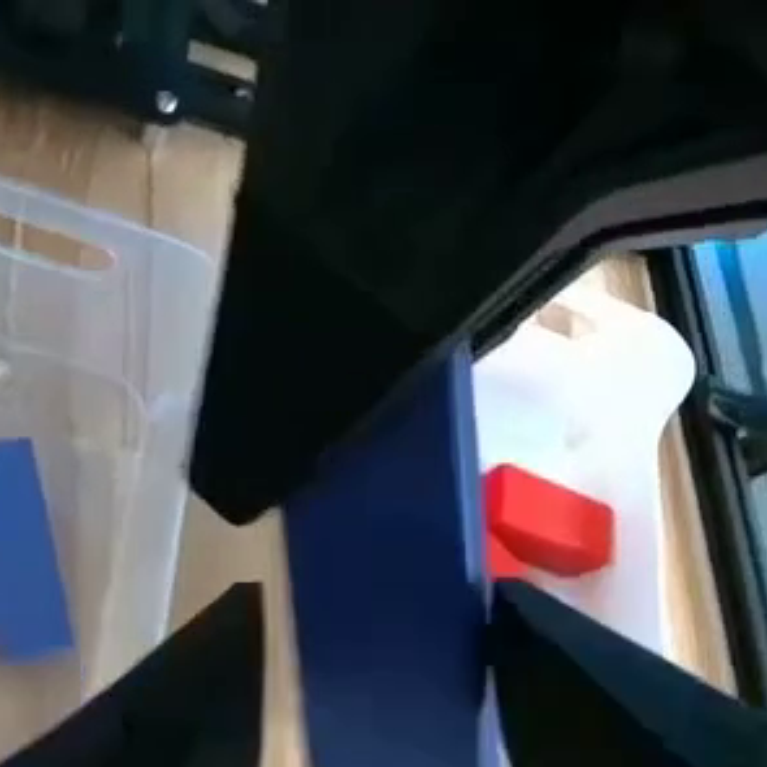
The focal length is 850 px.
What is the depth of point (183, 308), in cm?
36.9
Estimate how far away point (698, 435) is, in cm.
47.6
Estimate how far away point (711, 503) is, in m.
0.465
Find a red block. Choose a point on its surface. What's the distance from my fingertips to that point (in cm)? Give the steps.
Where the fingertips would meet: pixel (388, 615), depth ≈ 10.9 cm
Red block: pixel (549, 523), depth ≈ 37.0 cm
Forward = object depth - fingertip depth = 37.0 - 10.9 = 26.1 cm
Right of the fingertips ≈ 9.6 cm
Down from the fingertips ≈ 0.5 cm
Distance = √(forward² + right² + down²) = √(26.1² + 9.6² + 0.5²) = 27.8 cm
